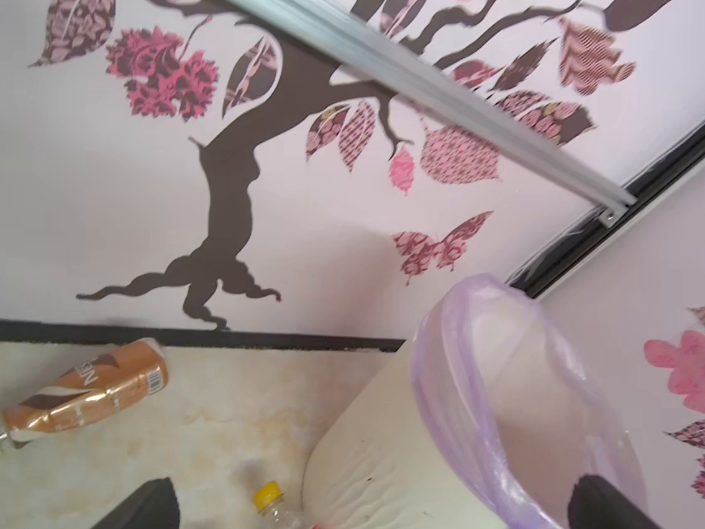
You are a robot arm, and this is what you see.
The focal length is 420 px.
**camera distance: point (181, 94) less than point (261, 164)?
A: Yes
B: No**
A

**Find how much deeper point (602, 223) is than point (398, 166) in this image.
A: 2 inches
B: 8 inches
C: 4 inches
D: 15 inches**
B

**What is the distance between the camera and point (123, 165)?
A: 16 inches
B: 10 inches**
A

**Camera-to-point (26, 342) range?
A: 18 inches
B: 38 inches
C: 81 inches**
A

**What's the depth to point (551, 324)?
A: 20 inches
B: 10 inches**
A

